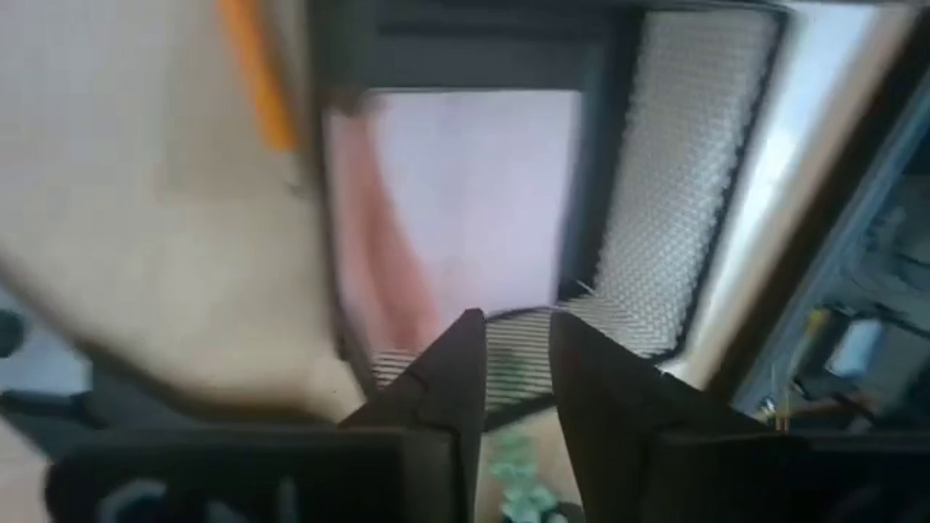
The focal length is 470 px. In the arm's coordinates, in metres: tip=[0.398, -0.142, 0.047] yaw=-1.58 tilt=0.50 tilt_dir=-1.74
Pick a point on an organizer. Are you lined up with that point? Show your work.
Organizer: pixel (683, 191)
Going straight down, the gripper lands at: (420, 258)
Offset right in the image ≈ 0.074 m
Offset up in the image ≈ 0.022 m
Image right, in the arm's axes = (cos(yaw), sin(yaw)) = (cos(-1.58), sin(-1.58)) = (-0.009, -1.000)
Image up, in the arm's axes = (-sin(yaw), cos(yaw)) = (1.000, -0.009)
Move = offset right × image right + offset up × image up = 0.074 × (-0.009, -1.000) + 0.022 × (1.000, -0.009) = (0.021, -0.074) m
Target = tip + move = (0.398, -0.142) + (0.021, -0.074) = (0.419, -0.216) m
Distance to move = √(0.021² + (-0.074)²) = 0.077 m
Lined up (within 0.02 m)? 0.077 ≥ 0.02, so no
